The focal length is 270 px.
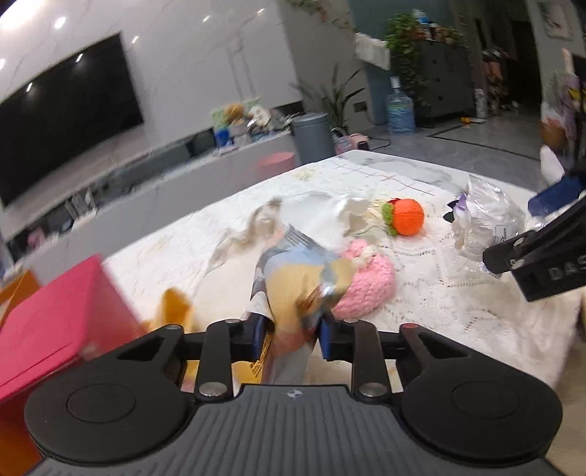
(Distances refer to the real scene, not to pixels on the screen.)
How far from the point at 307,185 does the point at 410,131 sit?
2.334m

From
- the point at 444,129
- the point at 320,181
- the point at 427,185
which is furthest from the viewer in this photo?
the point at 444,129

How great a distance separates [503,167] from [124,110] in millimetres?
2414

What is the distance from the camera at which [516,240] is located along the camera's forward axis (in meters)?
0.121

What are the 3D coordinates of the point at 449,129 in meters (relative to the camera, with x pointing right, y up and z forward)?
(1.574, 1.186, 2.301)

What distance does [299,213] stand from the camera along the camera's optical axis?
278 millimetres

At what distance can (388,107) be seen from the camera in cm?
226.8

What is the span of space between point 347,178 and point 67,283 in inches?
18.02

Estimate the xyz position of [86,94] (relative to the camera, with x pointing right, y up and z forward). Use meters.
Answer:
(-1.245, 0.902, 1.085)

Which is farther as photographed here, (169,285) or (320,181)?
(320,181)

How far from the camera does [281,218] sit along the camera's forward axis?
274 millimetres

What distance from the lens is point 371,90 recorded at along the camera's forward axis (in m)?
2.220

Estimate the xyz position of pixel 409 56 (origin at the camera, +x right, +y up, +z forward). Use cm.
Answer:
(111.8, 185.4, 204.2)

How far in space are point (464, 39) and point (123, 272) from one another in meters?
4.224

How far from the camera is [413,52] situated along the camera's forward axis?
2.018m

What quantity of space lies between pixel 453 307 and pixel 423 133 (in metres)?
2.625

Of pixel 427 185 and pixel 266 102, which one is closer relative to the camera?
pixel 427 185

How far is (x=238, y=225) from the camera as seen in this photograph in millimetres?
417

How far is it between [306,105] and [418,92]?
125.7 cm

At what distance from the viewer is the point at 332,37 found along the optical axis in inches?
72.52

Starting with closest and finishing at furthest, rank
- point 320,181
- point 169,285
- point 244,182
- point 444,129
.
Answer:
point 169,285 → point 320,181 → point 244,182 → point 444,129

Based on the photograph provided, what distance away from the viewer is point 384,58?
1986 mm

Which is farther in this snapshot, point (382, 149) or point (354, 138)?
point (382, 149)
